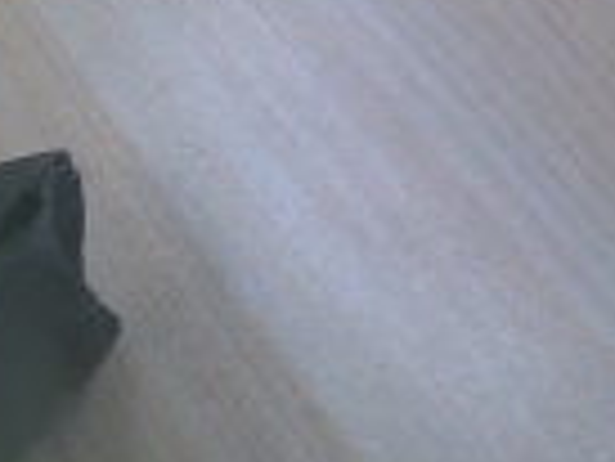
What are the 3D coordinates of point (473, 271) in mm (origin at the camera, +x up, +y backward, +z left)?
(-4, -108, -19)

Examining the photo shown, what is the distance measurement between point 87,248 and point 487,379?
4.6 centimetres

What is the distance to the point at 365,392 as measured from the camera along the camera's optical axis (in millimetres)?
103

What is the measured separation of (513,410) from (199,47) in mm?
58

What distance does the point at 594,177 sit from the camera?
111mm

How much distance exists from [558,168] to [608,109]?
1.0 centimetres

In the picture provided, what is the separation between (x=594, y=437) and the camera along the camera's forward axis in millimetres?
99

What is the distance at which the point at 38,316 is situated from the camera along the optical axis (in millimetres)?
83

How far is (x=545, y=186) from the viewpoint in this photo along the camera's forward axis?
111 millimetres

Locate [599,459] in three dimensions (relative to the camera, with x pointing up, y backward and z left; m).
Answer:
(-0.023, -0.098, -0.030)

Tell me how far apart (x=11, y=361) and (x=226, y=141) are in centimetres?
4.5

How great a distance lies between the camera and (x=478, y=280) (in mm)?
107

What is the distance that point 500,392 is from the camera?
102 mm

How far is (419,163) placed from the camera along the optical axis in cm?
11.4

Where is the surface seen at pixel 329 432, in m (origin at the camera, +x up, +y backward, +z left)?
(-0.020, -0.102, -0.003)

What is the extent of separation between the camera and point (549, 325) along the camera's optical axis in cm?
10.4
